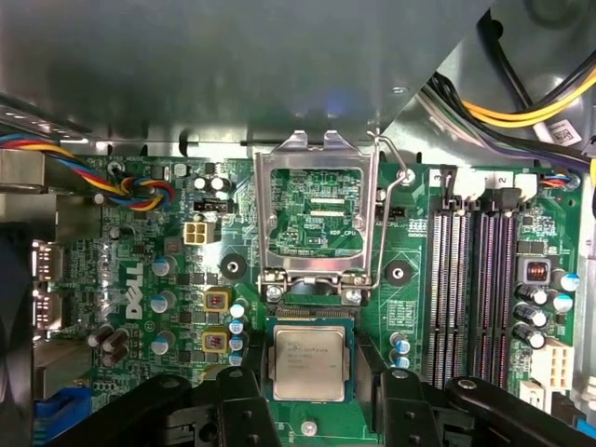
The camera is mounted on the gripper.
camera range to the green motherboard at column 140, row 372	17 centimeters
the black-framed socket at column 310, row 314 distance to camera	16 centimeters
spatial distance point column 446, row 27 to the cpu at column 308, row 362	13 centimeters
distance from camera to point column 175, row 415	10 centimeters
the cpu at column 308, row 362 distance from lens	16 centimeters
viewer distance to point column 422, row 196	16 centimeters
